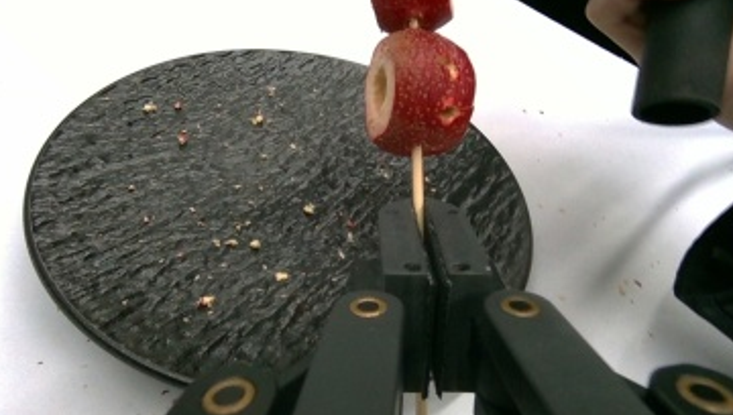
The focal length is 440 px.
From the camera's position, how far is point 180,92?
0.224 m

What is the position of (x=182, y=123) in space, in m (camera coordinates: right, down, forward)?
(-0.089, -0.041, 0.214)

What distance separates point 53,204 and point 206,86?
10.3 cm

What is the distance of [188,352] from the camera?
0.131 m

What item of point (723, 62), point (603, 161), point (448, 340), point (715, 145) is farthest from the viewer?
point (715, 145)

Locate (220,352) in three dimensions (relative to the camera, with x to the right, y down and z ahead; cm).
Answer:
(-4.5, 4.5, 13.5)

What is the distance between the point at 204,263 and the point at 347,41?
0.778ft

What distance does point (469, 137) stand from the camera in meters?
0.244

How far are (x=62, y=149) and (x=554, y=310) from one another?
0.188 meters

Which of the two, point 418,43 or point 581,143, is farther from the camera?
point 581,143

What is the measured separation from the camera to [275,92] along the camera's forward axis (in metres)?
0.247

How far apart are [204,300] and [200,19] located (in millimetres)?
245

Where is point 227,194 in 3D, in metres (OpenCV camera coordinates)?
(-0.061, -0.006, 0.193)

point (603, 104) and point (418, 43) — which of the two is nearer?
point (418, 43)

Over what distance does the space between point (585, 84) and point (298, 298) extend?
0.336 m

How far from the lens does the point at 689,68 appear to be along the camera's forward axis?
12.7 centimetres

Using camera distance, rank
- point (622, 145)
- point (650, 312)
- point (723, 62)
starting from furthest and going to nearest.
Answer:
point (622, 145), point (650, 312), point (723, 62)

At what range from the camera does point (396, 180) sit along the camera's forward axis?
223 millimetres

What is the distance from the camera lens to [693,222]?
26.9 centimetres

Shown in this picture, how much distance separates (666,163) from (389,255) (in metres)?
0.314

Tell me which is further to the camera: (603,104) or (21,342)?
(603,104)

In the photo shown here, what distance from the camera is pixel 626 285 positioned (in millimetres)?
218

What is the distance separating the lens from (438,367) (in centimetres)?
8.0
